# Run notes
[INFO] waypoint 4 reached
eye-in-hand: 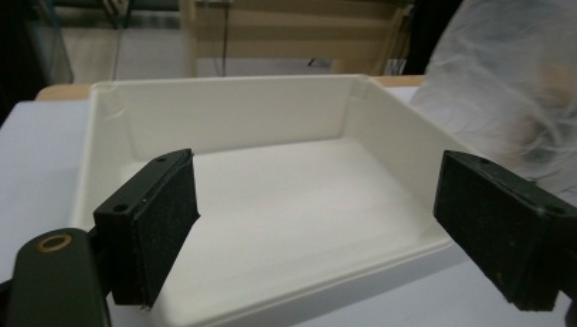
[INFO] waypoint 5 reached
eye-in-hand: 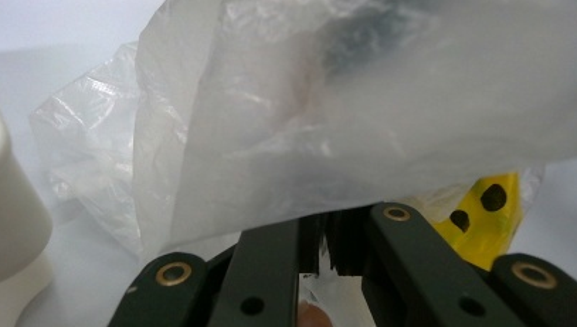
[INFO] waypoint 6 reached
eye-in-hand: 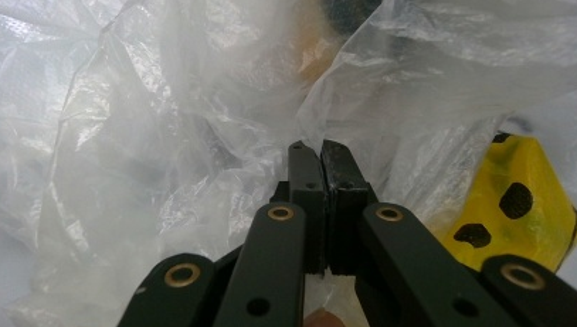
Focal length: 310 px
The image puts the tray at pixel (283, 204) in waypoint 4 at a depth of thirty centimetres.
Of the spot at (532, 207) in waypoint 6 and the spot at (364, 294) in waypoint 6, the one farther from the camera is the spot at (532, 207) in waypoint 6.
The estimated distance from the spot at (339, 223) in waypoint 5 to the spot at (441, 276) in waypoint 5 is three centimetres.
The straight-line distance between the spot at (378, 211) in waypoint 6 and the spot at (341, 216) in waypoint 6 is one centimetre.
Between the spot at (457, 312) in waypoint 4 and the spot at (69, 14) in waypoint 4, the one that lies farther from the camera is the spot at (69, 14) in waypoint 4.
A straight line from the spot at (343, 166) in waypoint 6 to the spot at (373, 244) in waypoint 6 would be three centimetres long.
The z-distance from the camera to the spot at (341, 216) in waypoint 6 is eight centimetres.
